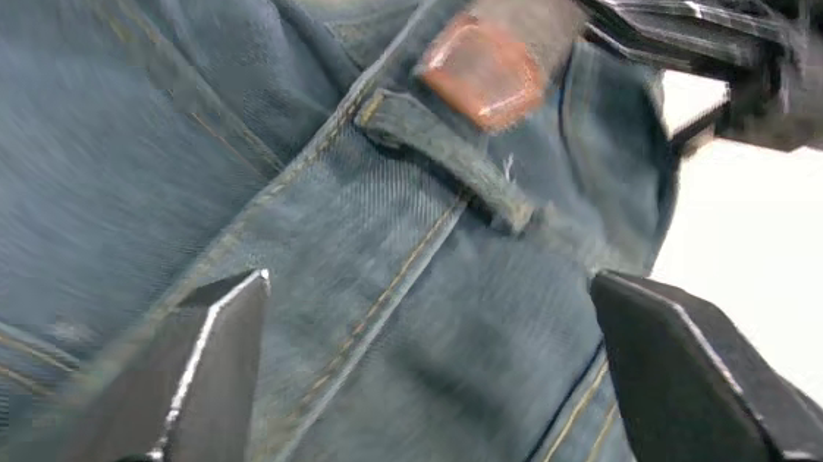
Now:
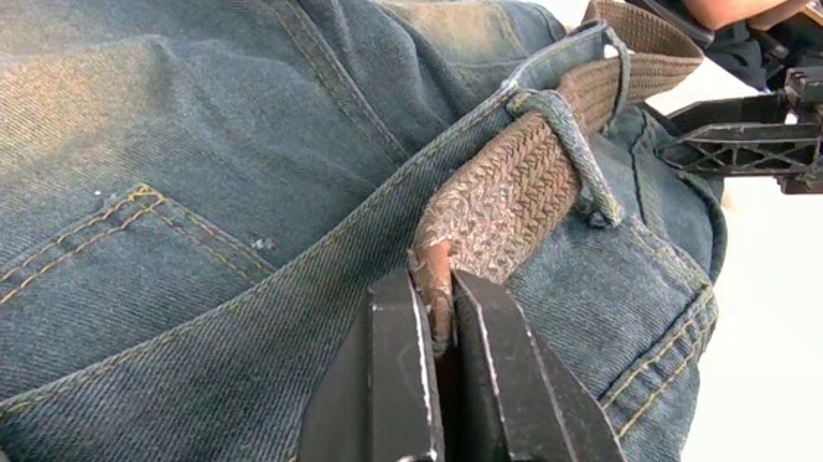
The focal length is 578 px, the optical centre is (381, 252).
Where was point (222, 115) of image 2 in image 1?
out of view
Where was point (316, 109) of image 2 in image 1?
[129, 124]
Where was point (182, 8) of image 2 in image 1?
out of view
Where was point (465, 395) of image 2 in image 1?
on the gripper
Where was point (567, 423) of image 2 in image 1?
on the gripper
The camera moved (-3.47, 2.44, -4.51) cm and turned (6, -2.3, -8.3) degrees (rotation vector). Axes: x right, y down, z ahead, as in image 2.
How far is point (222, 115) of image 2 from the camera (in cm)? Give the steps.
Match in image 1: out of view, so can't triangulate
Depth by eye ~ 18.8 cm
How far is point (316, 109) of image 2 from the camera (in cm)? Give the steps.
Match in image 1: (129, 124)
Lens distortion: small
With the camera's turn undone = (129, 124) rotated by (-6, 2.3, 8.3) degrees = (177, 156)
Disparity in x = 177 - 316 = -139 px
Pixels from centre = 177 - 381 = -204 px
Depth = (focal length * move right - pixels from centre * move ahead) / disparity = (578 * (-3.47) - (-204) * (-4.51)) / (-139) = (-2005.66 - 920.04) / (-139) = -2925.7 / (-139) = 21.0 cm
